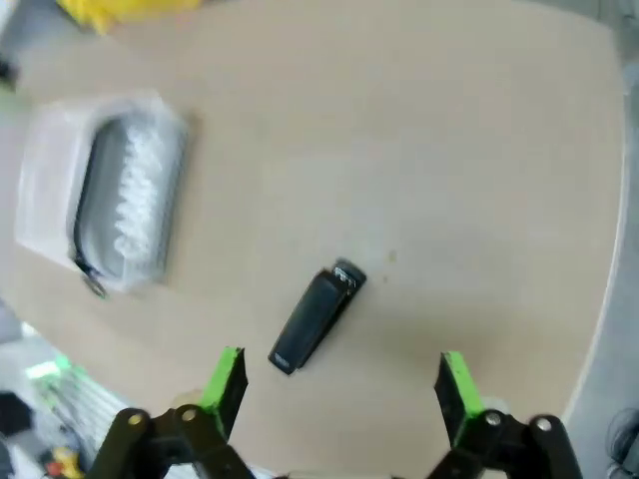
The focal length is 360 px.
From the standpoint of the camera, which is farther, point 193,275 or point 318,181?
point 193,275

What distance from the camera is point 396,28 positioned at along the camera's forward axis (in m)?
0.326

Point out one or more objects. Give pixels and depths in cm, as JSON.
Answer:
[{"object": "stapler", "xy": [317, 316], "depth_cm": 29.2}]

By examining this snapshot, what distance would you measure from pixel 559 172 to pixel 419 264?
6.44 inches

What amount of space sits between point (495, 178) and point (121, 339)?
1.614 feet

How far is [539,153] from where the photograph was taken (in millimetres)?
286

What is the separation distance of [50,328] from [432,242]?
0.616 metres

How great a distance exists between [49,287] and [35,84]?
0.456 metres

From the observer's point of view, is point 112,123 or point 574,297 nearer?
point 574,297

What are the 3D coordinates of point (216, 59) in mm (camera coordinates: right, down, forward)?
(-129, -234, 392)

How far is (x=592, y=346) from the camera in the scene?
0.271 m

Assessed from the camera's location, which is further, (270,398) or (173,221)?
(173,221)

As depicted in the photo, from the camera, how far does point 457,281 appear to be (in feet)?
1.020

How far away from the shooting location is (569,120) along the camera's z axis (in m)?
0.275

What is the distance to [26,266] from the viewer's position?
521 millimetres

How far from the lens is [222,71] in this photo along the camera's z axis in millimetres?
388

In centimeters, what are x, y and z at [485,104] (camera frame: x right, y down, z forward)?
(15.8, -13.7, 30.0)

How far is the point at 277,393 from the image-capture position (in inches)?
14.32
